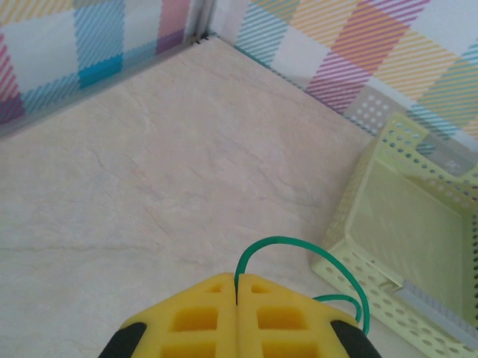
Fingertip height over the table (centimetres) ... 18.6
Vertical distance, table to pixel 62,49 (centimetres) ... 2.7
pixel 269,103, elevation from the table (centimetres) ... 0.0
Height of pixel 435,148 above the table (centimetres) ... 7.1
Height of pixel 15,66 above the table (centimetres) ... 2.6
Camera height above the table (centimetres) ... 27.5
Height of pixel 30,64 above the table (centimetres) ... 2.2
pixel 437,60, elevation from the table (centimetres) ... 14.5
